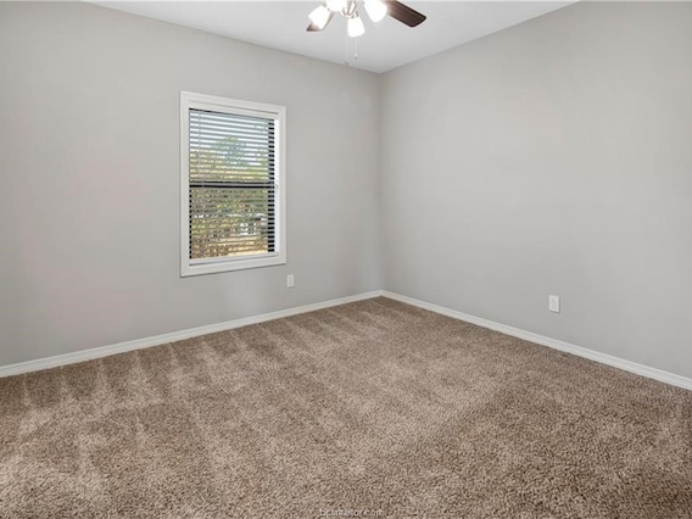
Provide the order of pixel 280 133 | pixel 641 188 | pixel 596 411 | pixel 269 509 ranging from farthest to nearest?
pixel 280 133, pixel 641 188, pixel 596 411, pixel 269 509

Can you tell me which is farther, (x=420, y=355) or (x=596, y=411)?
(x=420, y=355)

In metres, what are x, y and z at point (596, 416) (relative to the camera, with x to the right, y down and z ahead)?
(1.35, 0.84, 2.24)

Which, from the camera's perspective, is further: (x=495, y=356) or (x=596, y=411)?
(x=495, y=356)

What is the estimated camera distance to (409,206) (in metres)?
4.48

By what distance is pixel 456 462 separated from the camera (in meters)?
1.85

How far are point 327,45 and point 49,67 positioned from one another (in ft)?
7.10

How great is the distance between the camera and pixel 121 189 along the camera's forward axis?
125 inches

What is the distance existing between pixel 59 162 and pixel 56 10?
3.34ft

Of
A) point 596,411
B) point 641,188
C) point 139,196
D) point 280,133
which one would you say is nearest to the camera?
point 596,411

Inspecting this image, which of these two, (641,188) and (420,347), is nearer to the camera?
(641,188)

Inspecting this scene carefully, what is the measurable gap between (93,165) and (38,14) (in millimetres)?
996

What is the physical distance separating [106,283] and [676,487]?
3543 mm

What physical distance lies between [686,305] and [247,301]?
3.31m

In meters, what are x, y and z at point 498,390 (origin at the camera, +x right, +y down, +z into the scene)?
(0.94, 0.80, 2.56)

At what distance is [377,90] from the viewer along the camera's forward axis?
4.71 metres

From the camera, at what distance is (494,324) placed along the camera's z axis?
12.2ft

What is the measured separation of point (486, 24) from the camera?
3.36 m

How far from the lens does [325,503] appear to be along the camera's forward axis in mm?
1610

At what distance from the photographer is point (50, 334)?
9.74ft

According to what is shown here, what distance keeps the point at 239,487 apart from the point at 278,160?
2985mm

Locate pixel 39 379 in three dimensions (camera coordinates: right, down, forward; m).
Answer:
(-2.00, 0.78, 2.77)

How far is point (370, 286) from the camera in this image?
4867 mm
